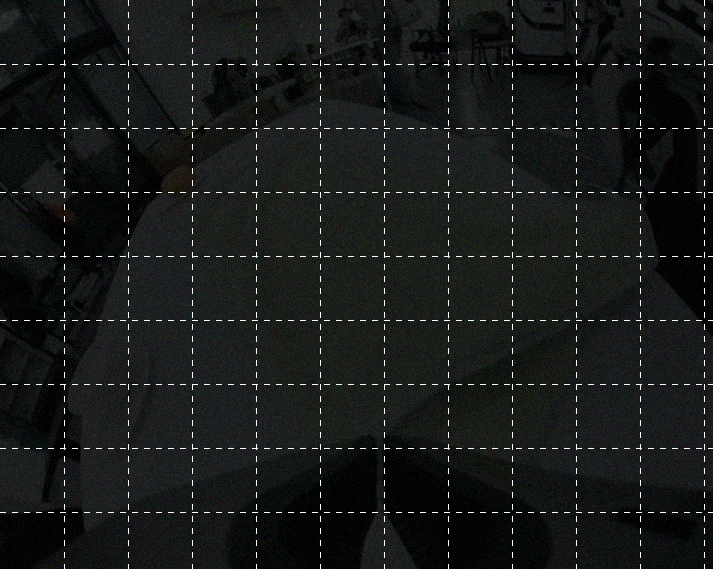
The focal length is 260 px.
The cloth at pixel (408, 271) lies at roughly 22 cm from the camera.
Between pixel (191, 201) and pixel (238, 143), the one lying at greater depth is pixel (238, 143).
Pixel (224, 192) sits 48 cm from the camera.
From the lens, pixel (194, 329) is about 27 cm away.
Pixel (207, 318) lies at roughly 27 cm from the camera.
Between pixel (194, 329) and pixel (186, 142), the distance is 393 cm.
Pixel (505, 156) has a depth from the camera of 149 cm.
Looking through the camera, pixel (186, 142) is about 298 cm away.
